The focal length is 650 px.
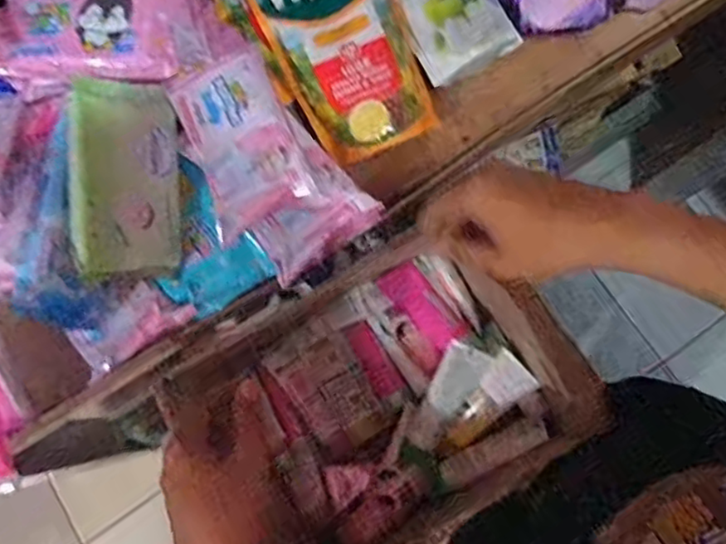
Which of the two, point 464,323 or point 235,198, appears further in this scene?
point 464,323

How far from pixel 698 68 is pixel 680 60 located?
1.14 inches

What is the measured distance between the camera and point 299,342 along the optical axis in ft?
2.93

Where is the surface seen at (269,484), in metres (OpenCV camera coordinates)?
(-0.114, 0.259, 0.845)

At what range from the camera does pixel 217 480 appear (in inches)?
32.49

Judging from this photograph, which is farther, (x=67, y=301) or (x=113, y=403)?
(x=113, y=403)

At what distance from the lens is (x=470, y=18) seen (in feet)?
2.02

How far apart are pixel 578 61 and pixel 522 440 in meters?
0.45

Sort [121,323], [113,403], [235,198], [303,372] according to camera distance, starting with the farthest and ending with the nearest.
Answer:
[113,403] → [303,372] → [121,323] → [235,198]

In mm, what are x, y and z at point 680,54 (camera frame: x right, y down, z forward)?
(462, -317, 892)

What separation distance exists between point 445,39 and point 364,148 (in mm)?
136

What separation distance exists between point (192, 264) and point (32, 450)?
589 mm

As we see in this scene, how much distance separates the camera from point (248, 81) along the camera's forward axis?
588 millimetres

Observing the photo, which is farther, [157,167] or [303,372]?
[303,372]

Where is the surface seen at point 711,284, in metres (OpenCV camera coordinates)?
(0.208, 0.007, 0.379)

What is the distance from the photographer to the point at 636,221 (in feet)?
1.23

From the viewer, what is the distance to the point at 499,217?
0.41 meters

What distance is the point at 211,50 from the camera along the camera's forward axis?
0.63 metres

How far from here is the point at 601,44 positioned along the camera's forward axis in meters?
0.66

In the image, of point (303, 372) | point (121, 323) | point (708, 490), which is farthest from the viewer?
point (303, 372)

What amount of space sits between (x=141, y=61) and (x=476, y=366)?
50.5cm

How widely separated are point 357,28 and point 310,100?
0.08 meters

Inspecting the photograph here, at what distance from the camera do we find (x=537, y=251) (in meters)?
0.40
